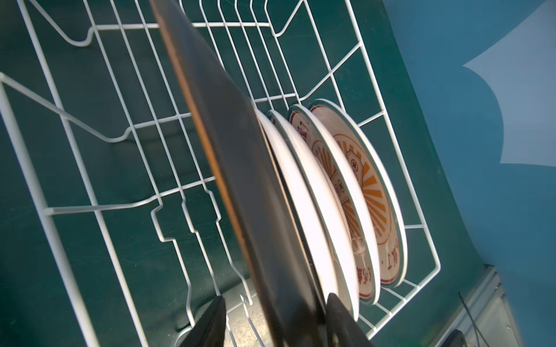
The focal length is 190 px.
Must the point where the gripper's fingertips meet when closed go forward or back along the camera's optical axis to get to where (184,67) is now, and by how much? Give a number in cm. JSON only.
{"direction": "back", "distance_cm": 3.4}

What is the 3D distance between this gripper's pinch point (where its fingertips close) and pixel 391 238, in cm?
9.3

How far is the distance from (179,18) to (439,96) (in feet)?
1.979

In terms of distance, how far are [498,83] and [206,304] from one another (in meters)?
0.641

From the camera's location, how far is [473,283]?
461mm

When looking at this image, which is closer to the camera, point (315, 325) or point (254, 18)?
point (315, 325)

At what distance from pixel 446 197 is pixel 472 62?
27.0cm

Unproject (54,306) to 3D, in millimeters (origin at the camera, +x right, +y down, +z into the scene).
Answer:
(-220, 105, 194)

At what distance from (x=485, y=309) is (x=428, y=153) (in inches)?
14.57

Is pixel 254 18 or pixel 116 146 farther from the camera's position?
pixel 254 18

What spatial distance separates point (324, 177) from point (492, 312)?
2.184 feet

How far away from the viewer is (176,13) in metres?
0.065

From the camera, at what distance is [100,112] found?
0.225 m

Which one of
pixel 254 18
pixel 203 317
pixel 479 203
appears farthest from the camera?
pixel 479 203

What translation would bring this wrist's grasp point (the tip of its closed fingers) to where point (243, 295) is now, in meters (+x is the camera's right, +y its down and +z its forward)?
(-0.039, 0.076, 0.166)

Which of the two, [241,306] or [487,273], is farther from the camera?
[487,273]

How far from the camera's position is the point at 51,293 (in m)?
0.194

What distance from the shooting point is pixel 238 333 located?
25.3 cm

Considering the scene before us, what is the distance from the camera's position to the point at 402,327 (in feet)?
1.191

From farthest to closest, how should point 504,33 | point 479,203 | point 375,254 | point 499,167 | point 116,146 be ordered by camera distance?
point 479,203 → point 499,167 → point 504,33 → point 116,146 → point 375,254

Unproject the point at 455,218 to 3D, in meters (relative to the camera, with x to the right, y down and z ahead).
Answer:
(0.436, 0.056, 0.465)

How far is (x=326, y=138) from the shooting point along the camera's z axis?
14.0 centimetres

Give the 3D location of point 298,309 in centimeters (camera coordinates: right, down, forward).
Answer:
(1.0, 4.2, 7.6)

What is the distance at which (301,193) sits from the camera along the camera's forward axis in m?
0.110

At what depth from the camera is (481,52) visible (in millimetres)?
389

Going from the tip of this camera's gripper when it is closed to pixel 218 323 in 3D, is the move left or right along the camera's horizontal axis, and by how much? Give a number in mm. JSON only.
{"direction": "left", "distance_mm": 22}

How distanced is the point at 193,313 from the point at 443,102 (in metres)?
0.644
